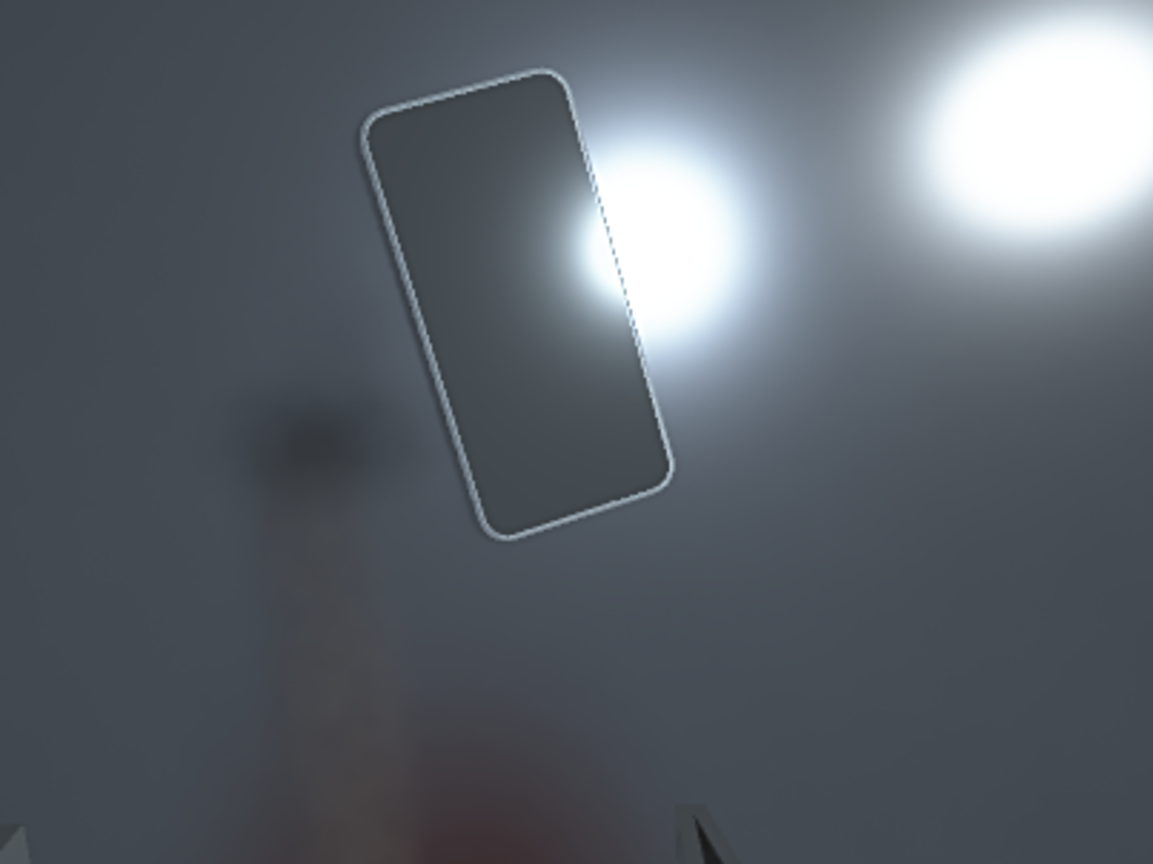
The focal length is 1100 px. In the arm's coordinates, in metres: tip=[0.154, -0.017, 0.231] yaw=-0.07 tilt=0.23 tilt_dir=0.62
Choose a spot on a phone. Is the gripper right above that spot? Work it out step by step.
Phone: at (519, 301)
Where the gripper would land: (358, 487)
Offset right in the picture: about 0.055 m
Offset up in the picture: about 0.060 m
Picture right, in the arm's axes = (cos(yaw), sin(yaw)) = (cos(-0.07), sin(-0.07)) = (0.998, -0.070)
Picture up, in the arm's axes = (-sin(yaw), cos(yaw)) = (0.070, 0.998)
Move = offset right * picture right + offset up * picture up = 0.055 * (0.998, -0.070) + 0.060 * (0.070, 0.998) = (0.059, 0.056) m
Target = tip + move = (0.154, -0.017) + (0.059, 0.056) = (0.213, 0.039) m
Length of the move = sqrt(0.059^2 + 0.056^2) = 0.081 m
Lined up (within 0.02 m)? 0.081 >= 0.02, so no
